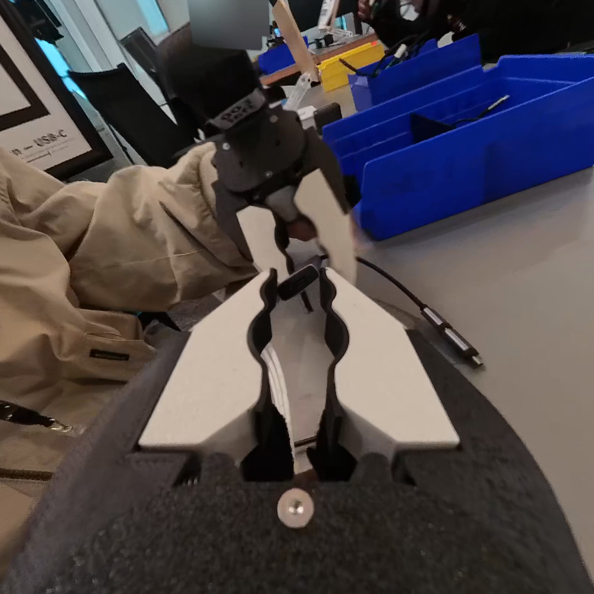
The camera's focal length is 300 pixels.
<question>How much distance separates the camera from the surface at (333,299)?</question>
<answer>Roughly 0.11 meters from the viewpoint.</answer>
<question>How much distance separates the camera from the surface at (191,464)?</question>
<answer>Roughly 0.06 meters from the viewpoint.</answer>
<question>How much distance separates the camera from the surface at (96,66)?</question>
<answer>Roughly 4.00 meters from the viewpoint.</answer>
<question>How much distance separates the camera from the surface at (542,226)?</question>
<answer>Roughly 0.30 meters from the viewpoint.</answer>
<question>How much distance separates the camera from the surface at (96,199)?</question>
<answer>Roughly 0.36 meters from the viewpoint.</answer>
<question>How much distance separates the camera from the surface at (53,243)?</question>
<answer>Roughly 0.34 meters from the viewpoint.</answer>
